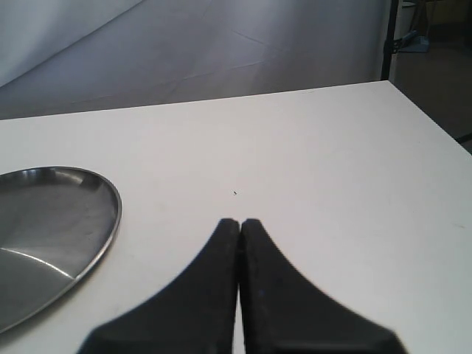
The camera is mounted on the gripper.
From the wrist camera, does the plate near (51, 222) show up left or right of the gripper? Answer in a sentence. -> Measured against the claw, the plate near (51, 222) lies left.
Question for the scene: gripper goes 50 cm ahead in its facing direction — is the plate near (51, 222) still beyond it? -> no
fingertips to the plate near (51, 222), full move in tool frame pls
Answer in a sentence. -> In gripper coordinates, the offset from the fingertips to the plate near (51, 222) is 20.1 cm to the left, 13.0 cm down and 25.8 cm forward.
